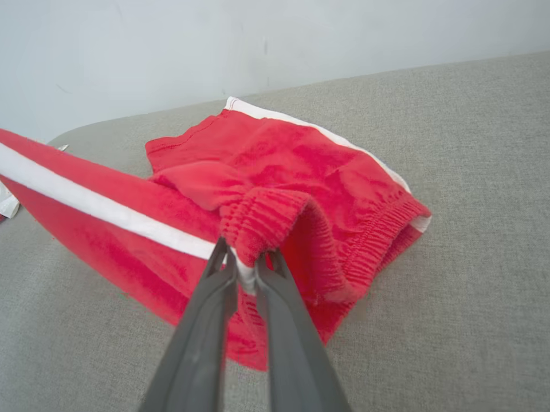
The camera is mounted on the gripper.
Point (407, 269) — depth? 18.0 cm
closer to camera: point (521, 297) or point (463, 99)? Point (521, 297)
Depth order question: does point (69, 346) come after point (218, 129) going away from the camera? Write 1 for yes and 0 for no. 0
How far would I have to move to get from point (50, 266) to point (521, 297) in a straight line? 38.7 cm
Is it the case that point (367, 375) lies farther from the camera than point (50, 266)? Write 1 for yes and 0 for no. 0
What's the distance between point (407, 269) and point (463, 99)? 18.6 cm
